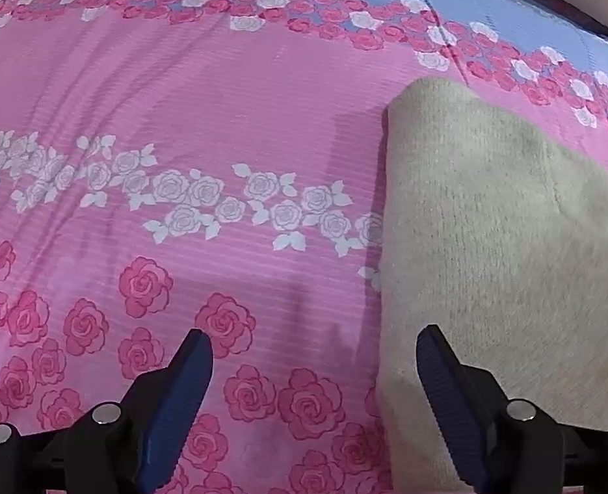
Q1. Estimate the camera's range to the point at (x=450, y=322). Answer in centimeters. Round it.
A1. 18 centimeters

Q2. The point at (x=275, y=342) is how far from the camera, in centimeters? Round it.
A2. 23 centimeters

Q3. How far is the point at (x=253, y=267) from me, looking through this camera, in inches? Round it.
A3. 10 inches

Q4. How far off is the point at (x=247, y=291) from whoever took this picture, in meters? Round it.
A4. 0.24 meters

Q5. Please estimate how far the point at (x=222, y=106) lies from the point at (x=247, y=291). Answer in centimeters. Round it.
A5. 16 centimeters

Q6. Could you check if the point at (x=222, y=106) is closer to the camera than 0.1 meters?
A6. no

